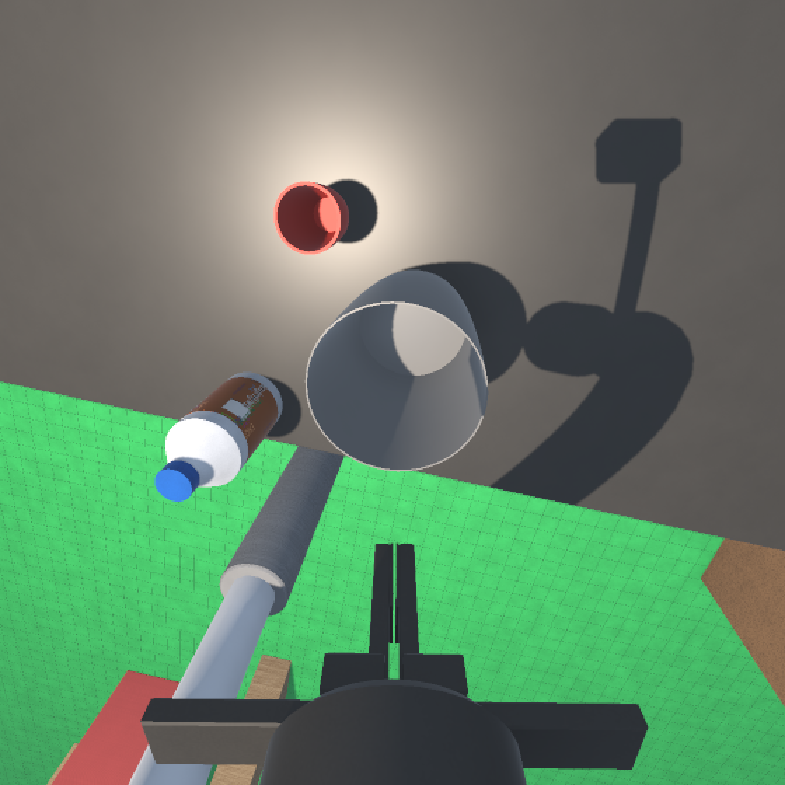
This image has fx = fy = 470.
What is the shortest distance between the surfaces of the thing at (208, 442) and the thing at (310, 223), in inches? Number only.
6.0
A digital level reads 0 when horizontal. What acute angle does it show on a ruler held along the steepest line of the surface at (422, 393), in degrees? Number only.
86
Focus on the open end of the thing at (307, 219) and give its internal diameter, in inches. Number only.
1.8
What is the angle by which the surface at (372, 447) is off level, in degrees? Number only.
90
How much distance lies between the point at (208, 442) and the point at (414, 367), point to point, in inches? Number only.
8.0
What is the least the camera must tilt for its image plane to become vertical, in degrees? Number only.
66
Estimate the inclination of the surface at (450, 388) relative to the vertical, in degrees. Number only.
3
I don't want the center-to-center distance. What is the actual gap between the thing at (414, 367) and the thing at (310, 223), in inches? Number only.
1.7
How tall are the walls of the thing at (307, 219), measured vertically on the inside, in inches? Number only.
2.9
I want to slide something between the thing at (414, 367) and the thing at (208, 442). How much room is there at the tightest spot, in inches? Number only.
4.1
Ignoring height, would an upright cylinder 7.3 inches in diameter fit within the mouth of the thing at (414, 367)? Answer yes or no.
No.
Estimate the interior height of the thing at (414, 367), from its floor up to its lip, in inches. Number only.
6.5
